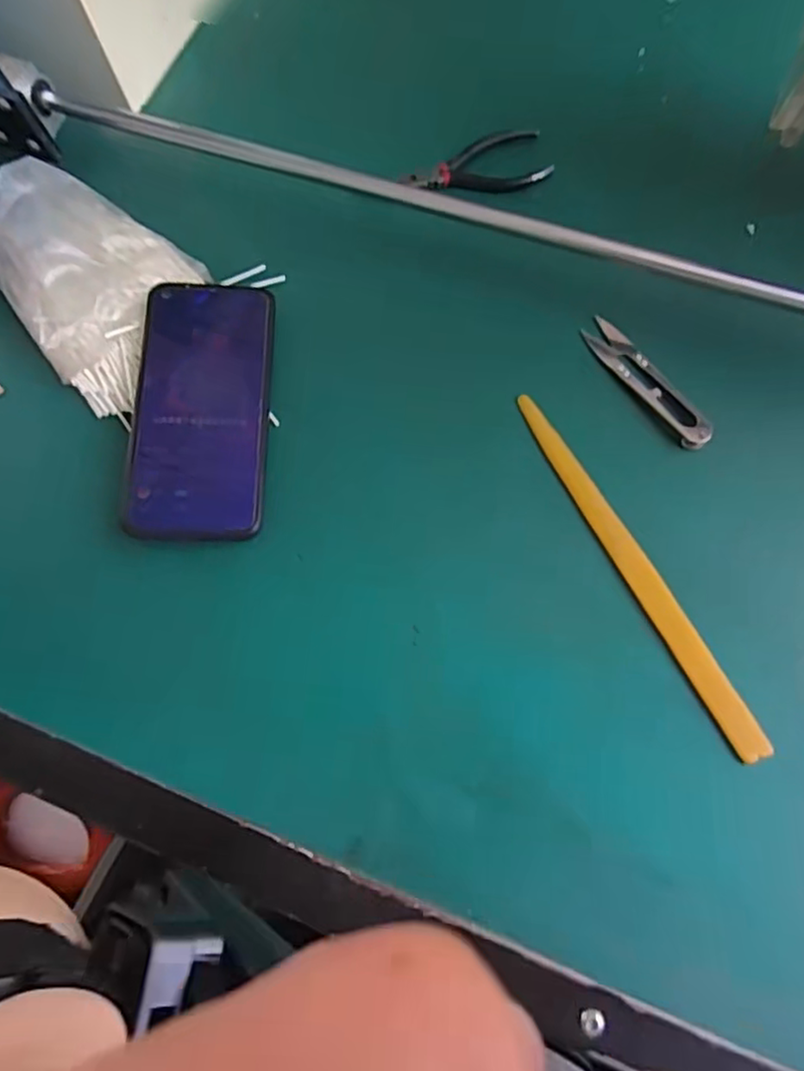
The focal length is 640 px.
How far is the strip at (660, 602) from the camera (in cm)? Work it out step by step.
Edges: (519, 397), (761, 759)
True size across the line of sight ≈ 23.8 cm
Apparent size = √((761 - 519)² + (759 - 397)²) = 435 px
Distance = focal length · true size / apparent size = 640 · 23.8 / 435 = 35.0 cm
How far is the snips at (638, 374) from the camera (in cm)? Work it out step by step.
Edges: (592, 320), (710, 440)
True size across the line of sight ≈ 10.1 cm
Apparent size = √((710 - 592)² + (440 - 320)²) = 168 px
Distance = focal length · true size / apparent size = 640 · 10.1 / 168 = 38.5 cm
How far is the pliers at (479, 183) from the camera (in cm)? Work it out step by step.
Edges: (400, 181), (554, 166)
True size across the line of sight ≈ 10.7 cm
Apparent size = √((554 - 400)² + (181 - 166)²) = 155 px
Distance = focal length · true size / apparent size = 640 · 10.7 / 155 = 44.2 cm
